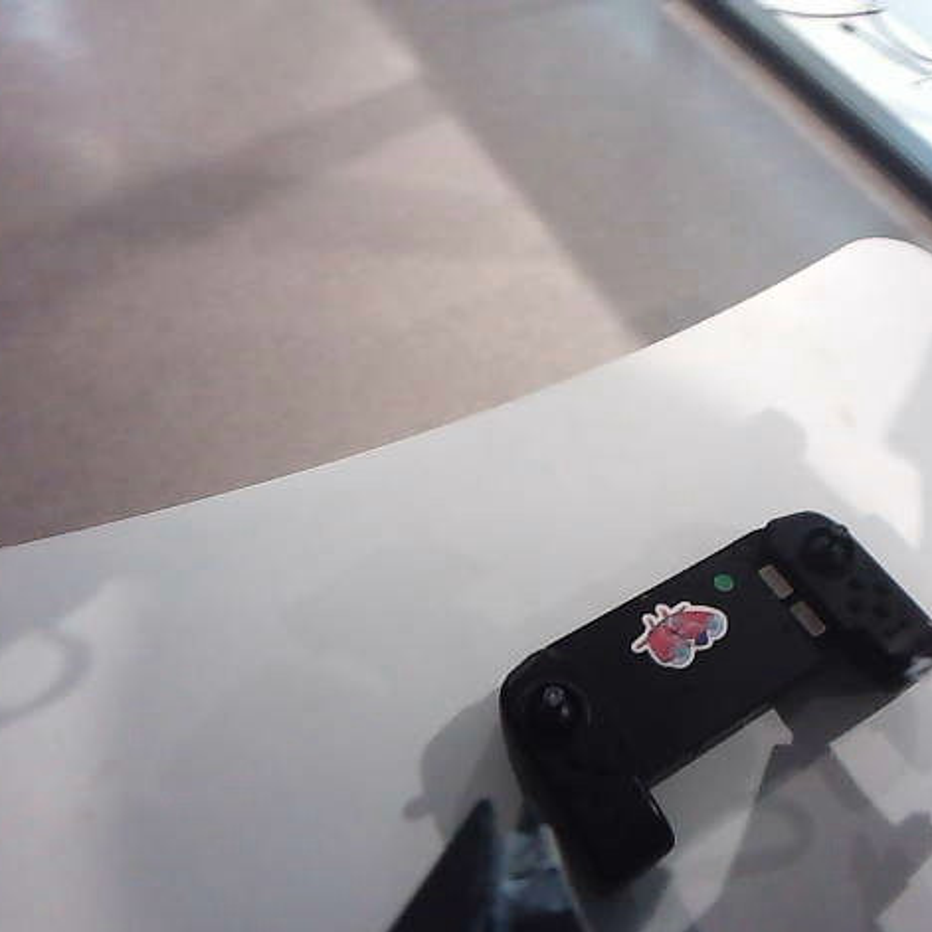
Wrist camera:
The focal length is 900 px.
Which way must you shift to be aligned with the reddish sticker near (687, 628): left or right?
Right.

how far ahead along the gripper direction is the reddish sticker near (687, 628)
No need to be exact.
About 12 inches.

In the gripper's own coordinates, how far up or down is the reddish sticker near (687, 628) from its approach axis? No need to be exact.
Down by 8 inches.

